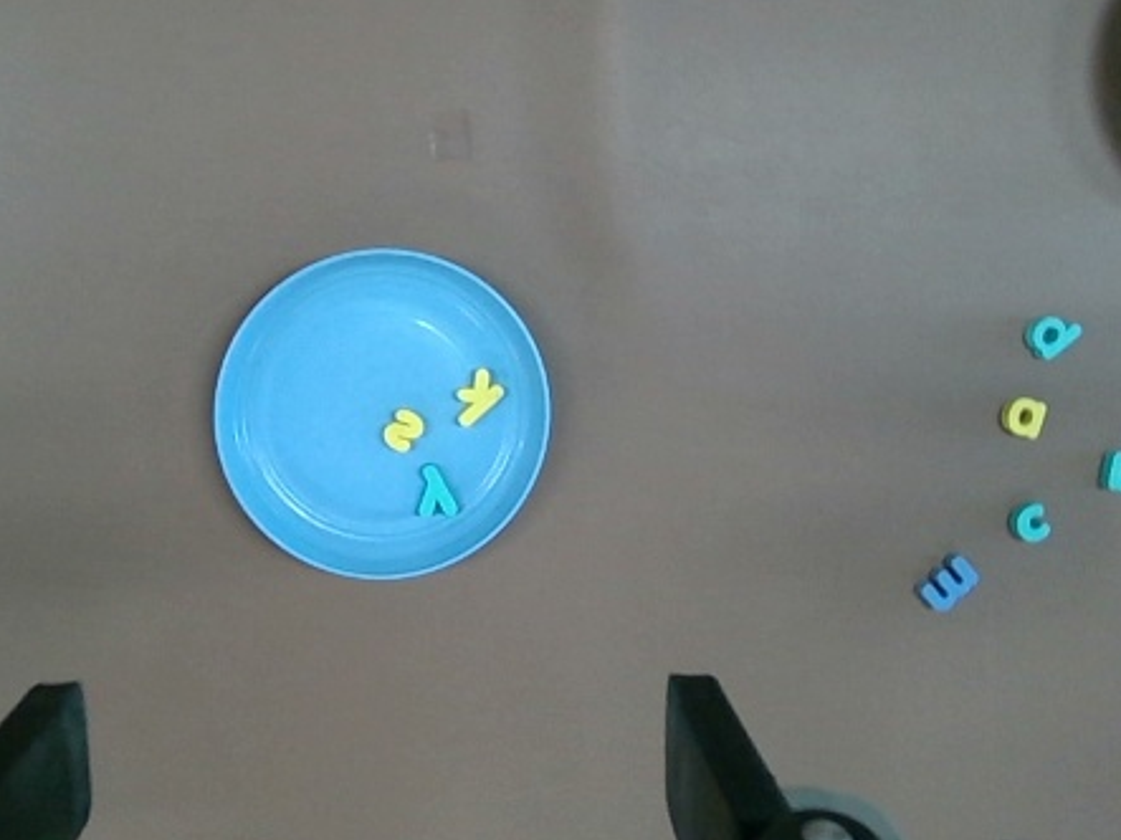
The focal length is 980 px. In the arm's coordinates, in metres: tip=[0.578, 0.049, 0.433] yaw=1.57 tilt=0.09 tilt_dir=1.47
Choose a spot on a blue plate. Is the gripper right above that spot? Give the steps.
Blue plate: pixel (370, 335)
Where the gripper would land: (363, 362)
Gap right in the picture ≈ 0.005 m
Gap up in the picture ≈ 0.017 m
Picture right, in the arm's axes = (cos(yaw), sin(yaw)) = (cos(1.57), sin(1.57)) = (0.001, 1.000)
Picture up, in the arm's axes = (-sin(yaw), cos(yaw)) = (-1.000, 0.001)
Move = gap right · picture right + gap up · picture up = 0.005 · (0.001, 1.000) + 0.017 · (-1.000, 0.001) = (-0.017, 0.005) m
Target = tip + move = (0.578, 0.049) + (-0.017, 0.005) = (0.561, 0.054) m
Distance to move = √((-0.017)² + 0.005²) = 0.018 m
Lined up (within 0.02 m)? 0.018 < 0.02, so yes
